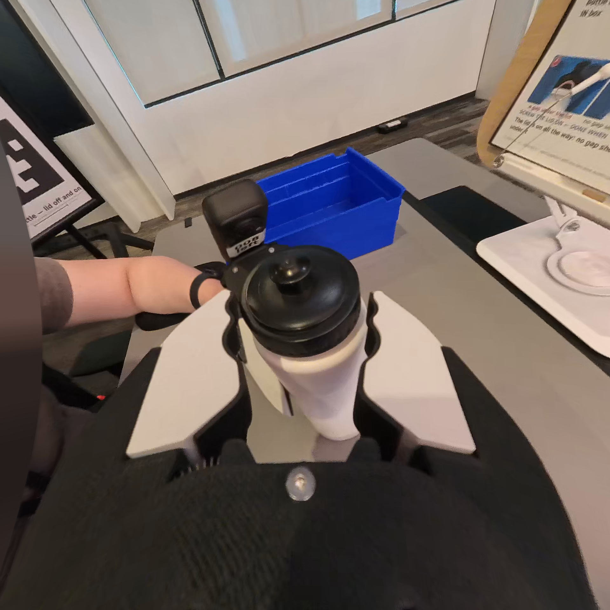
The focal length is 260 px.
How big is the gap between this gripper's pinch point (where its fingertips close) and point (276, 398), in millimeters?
103

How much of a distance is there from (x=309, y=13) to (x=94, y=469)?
10.221 ft

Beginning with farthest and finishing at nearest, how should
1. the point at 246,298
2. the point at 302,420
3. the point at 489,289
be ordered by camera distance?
the point at 489,289 > the point at 302,420 > the point at 246,298

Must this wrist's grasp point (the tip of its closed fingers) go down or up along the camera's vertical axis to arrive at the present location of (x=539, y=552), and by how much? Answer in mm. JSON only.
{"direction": "down", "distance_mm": 49}

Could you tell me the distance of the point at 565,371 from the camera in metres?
0.271

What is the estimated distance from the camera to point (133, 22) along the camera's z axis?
73.26 inches

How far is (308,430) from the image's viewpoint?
0.955 feet

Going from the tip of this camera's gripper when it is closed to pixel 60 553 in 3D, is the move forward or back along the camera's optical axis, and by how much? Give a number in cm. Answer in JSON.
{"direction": "back", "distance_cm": 10.1}

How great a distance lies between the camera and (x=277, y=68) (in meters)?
2.195

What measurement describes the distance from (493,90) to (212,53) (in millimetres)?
2640

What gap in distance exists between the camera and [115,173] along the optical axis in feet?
7.306

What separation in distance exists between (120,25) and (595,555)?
3.173 m

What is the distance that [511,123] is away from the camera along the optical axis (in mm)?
292

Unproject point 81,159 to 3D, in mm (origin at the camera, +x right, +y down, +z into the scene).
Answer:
(-1817, -1181, 2084)

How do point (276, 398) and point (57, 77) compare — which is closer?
point (276, 398)

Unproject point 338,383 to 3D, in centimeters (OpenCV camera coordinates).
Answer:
(2.0, 4.7, 15.4)

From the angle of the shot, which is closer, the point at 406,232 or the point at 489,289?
the point at 489,289

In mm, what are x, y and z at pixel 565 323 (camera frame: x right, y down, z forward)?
(303, 22, 297)

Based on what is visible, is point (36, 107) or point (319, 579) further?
point (36, 107)

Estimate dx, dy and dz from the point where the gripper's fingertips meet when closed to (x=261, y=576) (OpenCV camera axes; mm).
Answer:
(-5, 48, -106)

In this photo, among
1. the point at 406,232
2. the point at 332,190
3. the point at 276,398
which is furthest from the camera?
the point at 332,190

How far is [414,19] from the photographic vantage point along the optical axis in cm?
219.4

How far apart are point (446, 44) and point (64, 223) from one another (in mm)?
3376

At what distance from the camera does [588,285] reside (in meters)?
0.315

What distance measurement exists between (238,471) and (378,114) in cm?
333.8

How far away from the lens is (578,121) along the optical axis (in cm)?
23.8

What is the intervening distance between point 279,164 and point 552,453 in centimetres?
300.9
